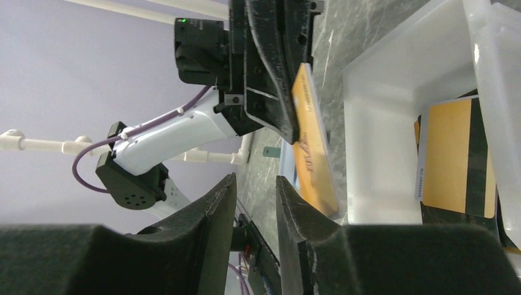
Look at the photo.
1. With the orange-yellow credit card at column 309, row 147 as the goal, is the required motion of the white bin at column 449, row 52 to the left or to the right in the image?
left
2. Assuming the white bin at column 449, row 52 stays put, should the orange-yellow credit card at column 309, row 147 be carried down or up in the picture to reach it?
up
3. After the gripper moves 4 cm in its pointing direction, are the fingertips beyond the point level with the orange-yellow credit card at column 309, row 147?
yes
